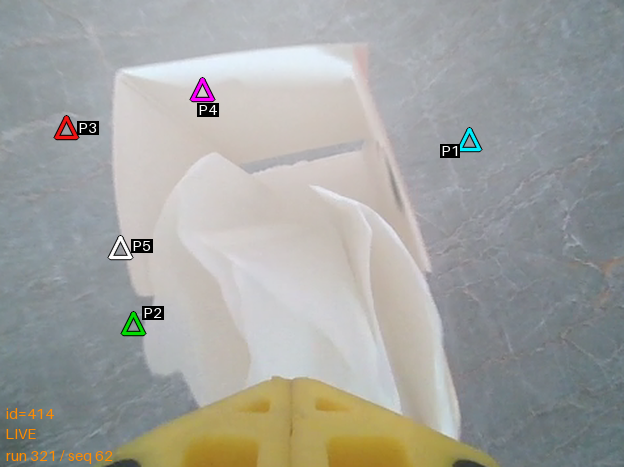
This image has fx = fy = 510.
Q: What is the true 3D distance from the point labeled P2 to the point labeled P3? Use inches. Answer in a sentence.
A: Between the point labeled P2 and the point labeled P3, the distance is 3.7 inches.
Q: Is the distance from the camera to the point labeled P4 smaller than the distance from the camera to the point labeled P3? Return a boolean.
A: true
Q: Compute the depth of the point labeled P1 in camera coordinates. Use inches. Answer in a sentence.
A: The point labeled P1 lies at roughly 9.6 inches from the camera.
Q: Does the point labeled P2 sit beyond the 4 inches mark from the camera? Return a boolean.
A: true
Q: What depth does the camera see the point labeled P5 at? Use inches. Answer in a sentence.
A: Seen from the camera, the point labeled P5 lies at a depth of 8.8 inches.
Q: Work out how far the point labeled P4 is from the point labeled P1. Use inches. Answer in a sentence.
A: The Euclidean distance from the point labeled P4 to the point labeled P1 measures 6.6 inches.
